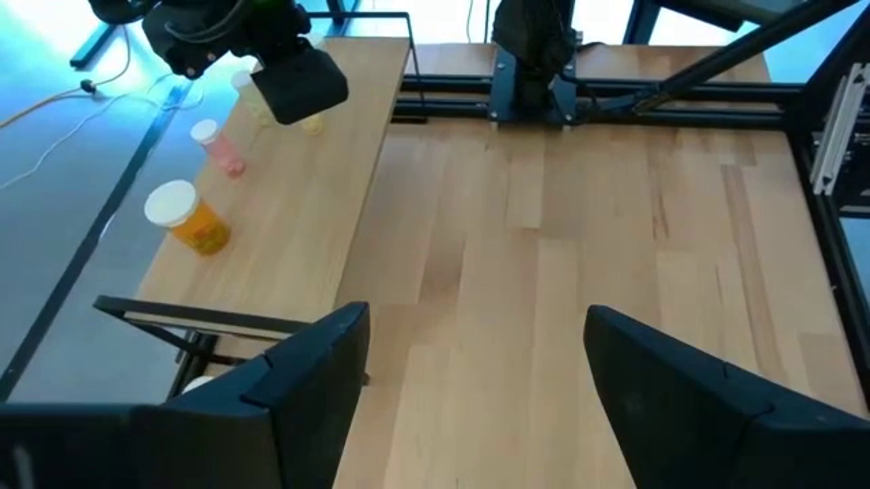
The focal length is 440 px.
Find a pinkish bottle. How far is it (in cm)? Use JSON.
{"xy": [207, 135], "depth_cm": 43.2}
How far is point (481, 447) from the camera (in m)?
0.453
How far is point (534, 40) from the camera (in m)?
0.553
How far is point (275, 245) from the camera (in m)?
0.430
